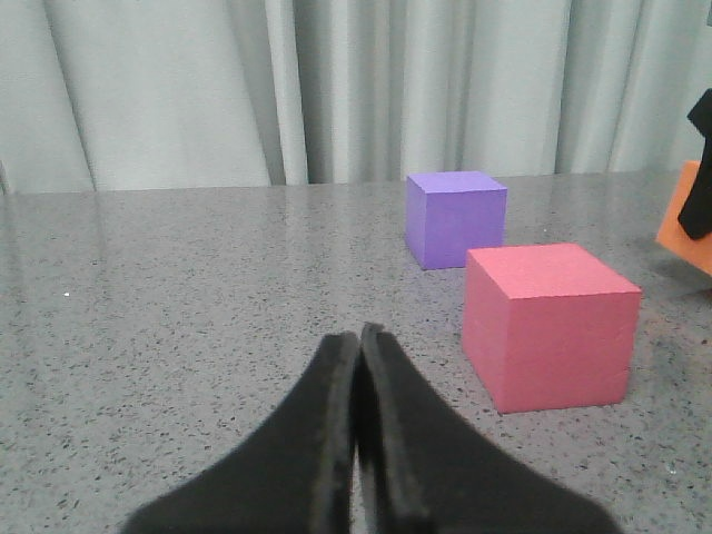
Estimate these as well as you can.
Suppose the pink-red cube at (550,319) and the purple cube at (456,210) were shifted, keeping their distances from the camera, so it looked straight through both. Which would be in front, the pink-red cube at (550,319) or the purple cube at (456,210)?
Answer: the pink-red cube
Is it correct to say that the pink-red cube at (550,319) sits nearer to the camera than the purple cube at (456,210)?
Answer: yes
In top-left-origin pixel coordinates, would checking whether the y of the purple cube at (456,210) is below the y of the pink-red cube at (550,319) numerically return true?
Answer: yes
